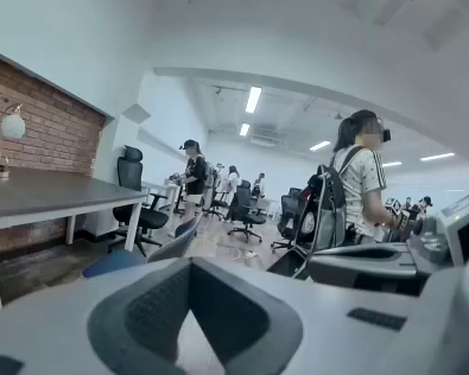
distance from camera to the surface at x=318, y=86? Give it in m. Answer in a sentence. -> The surface at x=318, y=86 sits about 1.63 metres away.
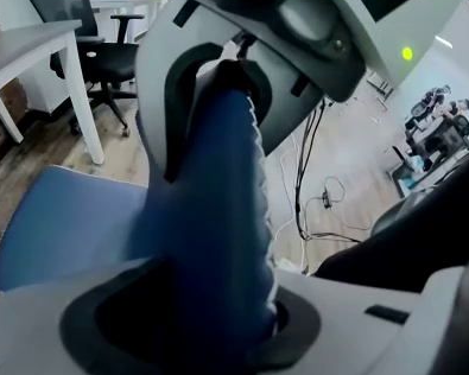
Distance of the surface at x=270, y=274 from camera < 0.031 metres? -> nope
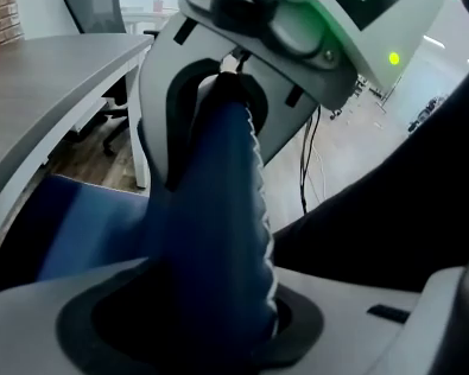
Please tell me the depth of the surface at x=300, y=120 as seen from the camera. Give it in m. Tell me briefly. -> Depth: 0.10 metres.
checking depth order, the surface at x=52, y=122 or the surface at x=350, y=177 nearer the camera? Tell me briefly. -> the surface at x=52, y=122
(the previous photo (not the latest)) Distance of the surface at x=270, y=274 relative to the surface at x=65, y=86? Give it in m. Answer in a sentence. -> It's about 1.58 metres.
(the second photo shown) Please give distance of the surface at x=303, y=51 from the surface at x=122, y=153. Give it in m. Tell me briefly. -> Roughly 1.09 metres in a straight line.
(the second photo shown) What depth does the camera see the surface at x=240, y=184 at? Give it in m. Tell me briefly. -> Around 0.09 metres.
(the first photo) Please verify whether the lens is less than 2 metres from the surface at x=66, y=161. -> yep
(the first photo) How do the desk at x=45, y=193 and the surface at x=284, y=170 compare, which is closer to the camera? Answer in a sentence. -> The desk at x=45, y=193 is in front.
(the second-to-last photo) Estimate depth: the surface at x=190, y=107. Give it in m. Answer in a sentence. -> It's 0.11 metres away.
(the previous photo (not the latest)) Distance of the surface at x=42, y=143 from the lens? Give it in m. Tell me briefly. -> About 0.70 metres from the camera.
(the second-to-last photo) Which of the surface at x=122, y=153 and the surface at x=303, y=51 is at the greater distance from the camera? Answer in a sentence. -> It would be the surface at x=122, y=153.
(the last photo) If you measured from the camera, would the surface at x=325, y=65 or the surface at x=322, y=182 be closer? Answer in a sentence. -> It's the surface at x=325, y=65.
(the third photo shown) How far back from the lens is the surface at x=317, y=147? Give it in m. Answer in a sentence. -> Its depth is about 1.73 metres.
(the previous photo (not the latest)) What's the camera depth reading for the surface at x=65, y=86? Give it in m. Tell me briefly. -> Close to 0.79 metres.
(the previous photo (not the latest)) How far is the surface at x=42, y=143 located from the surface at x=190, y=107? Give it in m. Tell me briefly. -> ~1.33 metres
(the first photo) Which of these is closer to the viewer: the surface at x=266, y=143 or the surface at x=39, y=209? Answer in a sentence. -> The nearer one is the surface at x=39, y=209.
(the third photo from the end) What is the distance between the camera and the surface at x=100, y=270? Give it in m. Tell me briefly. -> Looks like 0.69 metres.
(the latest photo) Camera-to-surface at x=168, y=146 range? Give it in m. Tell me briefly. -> Roughly 0.11 metres from the viewpoint.
